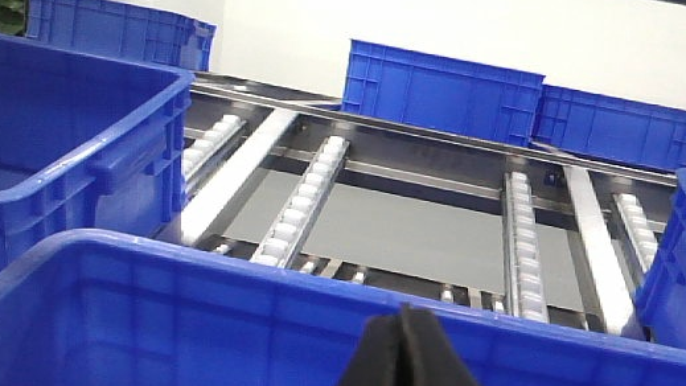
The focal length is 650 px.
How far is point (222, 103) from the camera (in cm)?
107.6
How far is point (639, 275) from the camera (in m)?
0.858
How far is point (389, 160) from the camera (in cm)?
108.2
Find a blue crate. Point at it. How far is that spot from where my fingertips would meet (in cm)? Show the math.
Where the fingertips would meet: pixel (405, 363), depth ~ 11.7 cm
Blue crate: pixel (402, 86), depth ~ 141.8 cm
Ahead = object depth - fingertip depth = 141.8 - 11.7 = 130.1 cm
Right of the fingertips ~ 2.7 cm
Down from the fingertips ~ -24.6 cm
Straight-line distance = sqrt(ahead**2 + right**2 + down**2) = sqrt(130.1**2 + 2.7**2 + (-24.6)**2) = 132.4 cm
